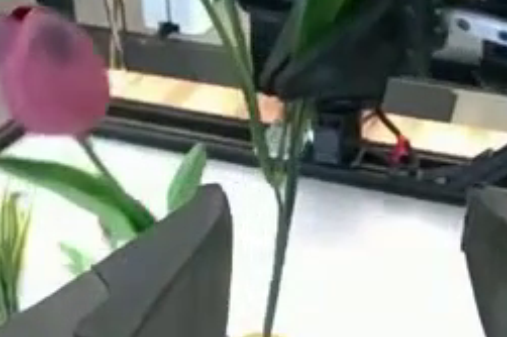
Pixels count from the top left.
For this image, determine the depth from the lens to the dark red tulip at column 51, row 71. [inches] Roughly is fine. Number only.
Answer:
8
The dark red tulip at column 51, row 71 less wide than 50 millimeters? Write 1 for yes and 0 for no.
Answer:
1
